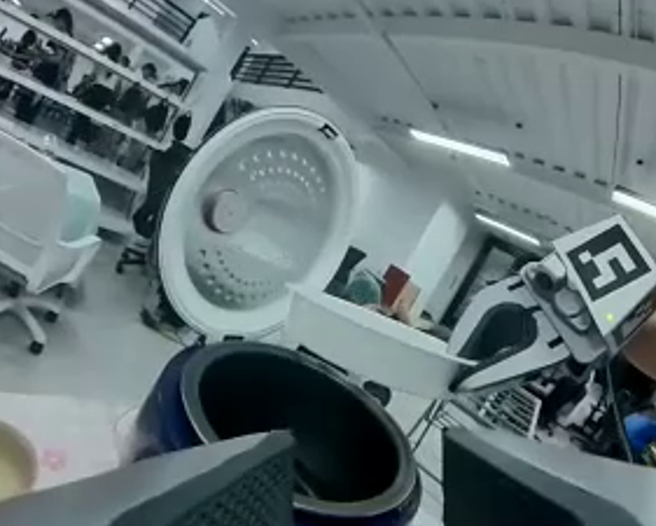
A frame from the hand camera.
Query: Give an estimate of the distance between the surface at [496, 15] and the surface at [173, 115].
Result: 2.66 meters
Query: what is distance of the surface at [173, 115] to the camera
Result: 2.87 meters
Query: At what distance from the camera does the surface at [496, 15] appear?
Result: 1.93 meters
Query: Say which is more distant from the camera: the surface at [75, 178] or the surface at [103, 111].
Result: the surface at [103, 111]
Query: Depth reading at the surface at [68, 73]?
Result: 2.71 meters
